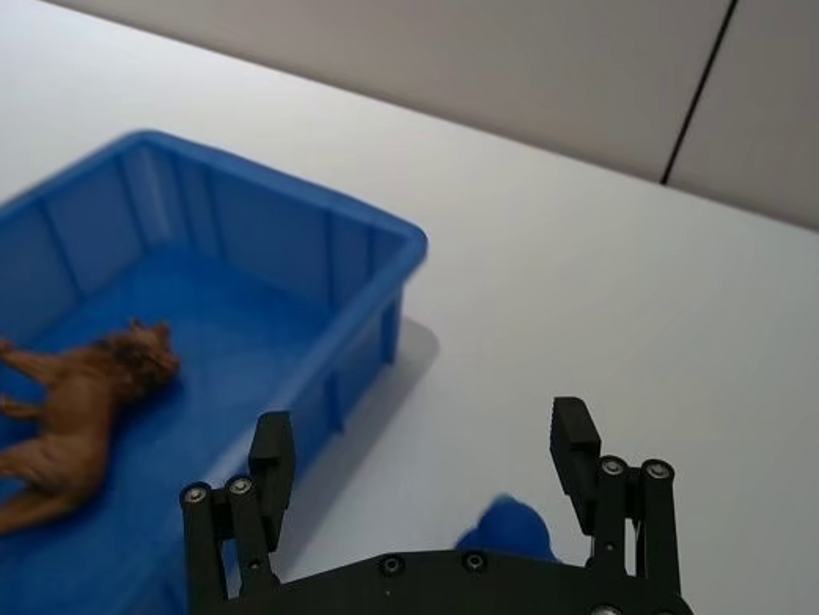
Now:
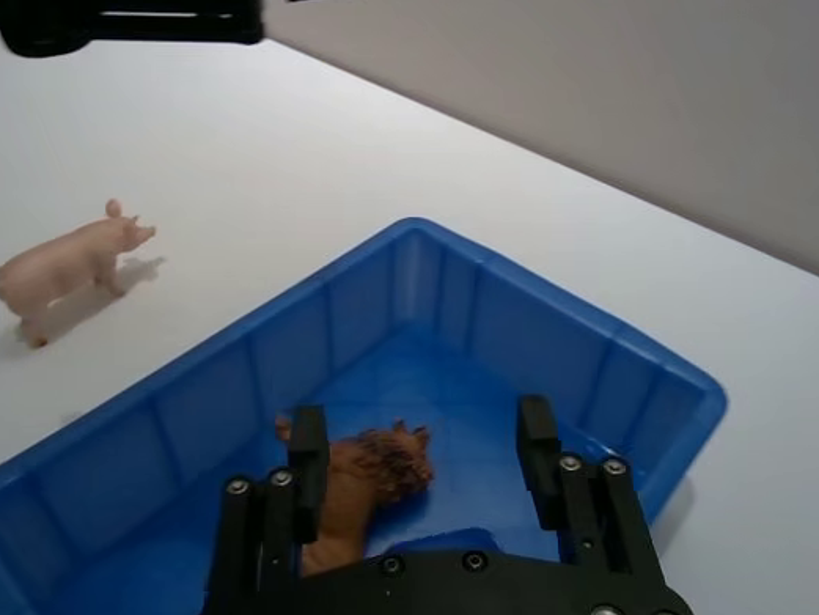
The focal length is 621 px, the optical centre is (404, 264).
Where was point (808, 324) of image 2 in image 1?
[543, 193]
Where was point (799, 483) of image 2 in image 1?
[528, 319]
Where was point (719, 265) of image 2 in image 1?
[469, 154]
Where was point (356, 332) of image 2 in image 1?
[98, 253]
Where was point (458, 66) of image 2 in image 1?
[213, 0]
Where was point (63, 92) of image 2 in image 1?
out of view
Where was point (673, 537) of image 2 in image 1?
[417, 382]
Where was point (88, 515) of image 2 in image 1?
out of view
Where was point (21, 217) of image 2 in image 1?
out of view
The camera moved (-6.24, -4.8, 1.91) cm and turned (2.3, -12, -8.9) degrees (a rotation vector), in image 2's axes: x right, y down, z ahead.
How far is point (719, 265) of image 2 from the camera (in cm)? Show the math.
Match in image 1: (469, 154)
Lens distortion: small
With the camera's turn undone = (469, 154) rotated by (-2.3, 12, 8.9) degrees = (619, 197)
Disparity in x = 619 − 719 = -100 px
Pixels from centre = 619 − 404 = 215 px
Depth = (focal length × move right − pixels from centre × move ahead) ÷ disparity = (621 × (-6.24) − 215 × 1.91) ÷ (-100) = (-3875.04 − 410.65) ÷ (-100) = -4285.69 ÷ (-100) = 42.9 cm
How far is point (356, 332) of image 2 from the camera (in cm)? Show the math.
Match in image 1: (98, 253)
Lens distortion: small
With the camera's turn undone = (98, 253) rotated by (-2.3, 12, 8.9) degrees = (249, 244)
Disparity in x = 249 − 356 = -107 px
Pixels from centre = 249 − 404 = -155 px
Depth = (focal length × move right − pixels from centre × move ahead) ÷ disparity = (621 × (-6.24) − (-155) × 1.91) ÷ (-107) = (-3875.04 − (-296.05)) ÷ (-107) = -3578.99 ÷ (-107) = 33.4 cm
